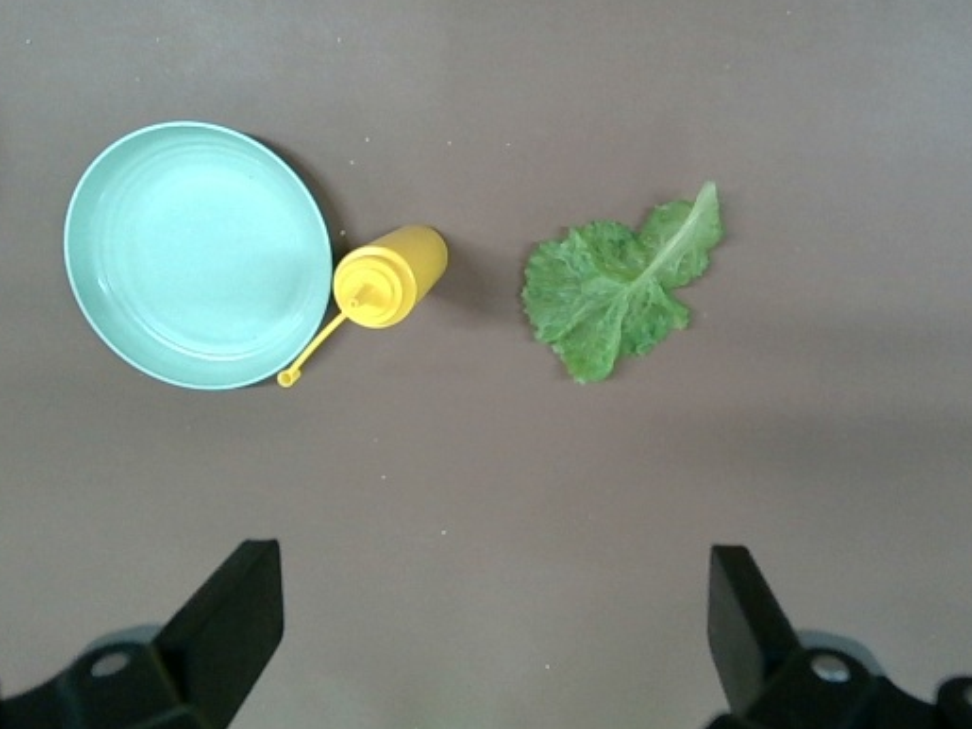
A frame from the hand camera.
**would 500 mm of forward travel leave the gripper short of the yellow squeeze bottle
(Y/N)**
N

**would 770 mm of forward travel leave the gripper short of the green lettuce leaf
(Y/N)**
N

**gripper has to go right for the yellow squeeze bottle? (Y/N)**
N

